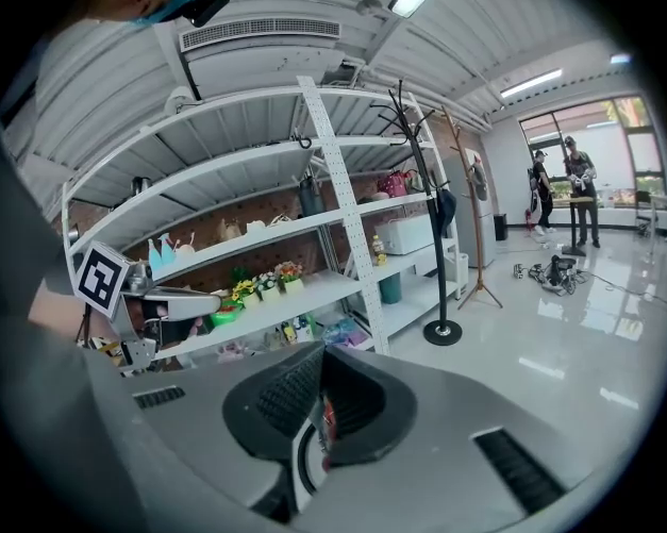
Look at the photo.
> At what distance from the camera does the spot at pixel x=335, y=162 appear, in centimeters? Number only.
79.0
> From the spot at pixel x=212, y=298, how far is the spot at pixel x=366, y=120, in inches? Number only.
69.3
